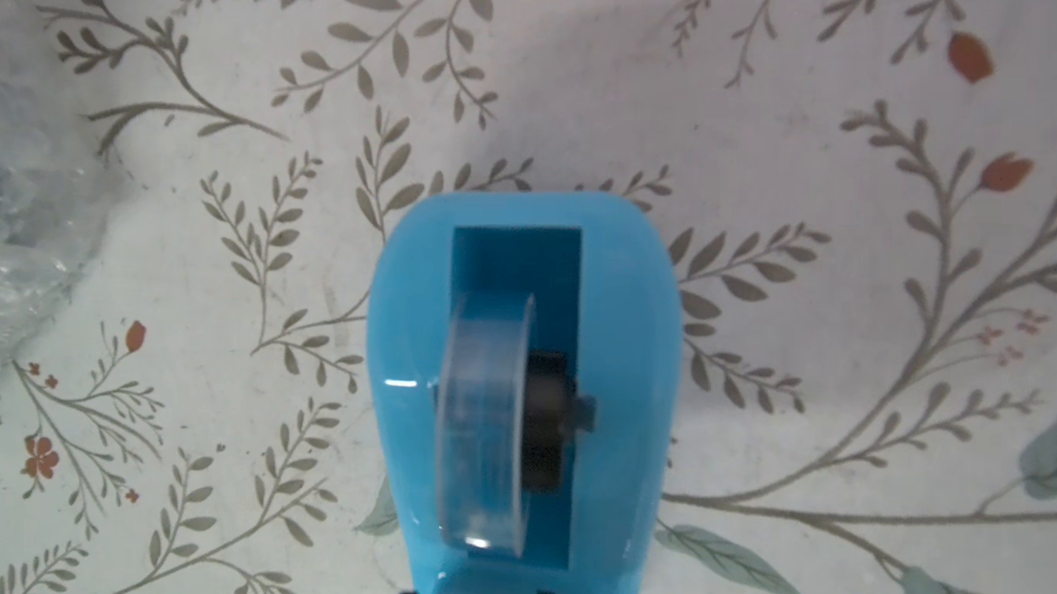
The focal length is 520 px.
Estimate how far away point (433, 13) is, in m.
0.125
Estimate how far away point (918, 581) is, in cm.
11.8
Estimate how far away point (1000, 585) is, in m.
0.115
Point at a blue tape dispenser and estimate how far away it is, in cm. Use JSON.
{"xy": [525, 324], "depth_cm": 8.3}
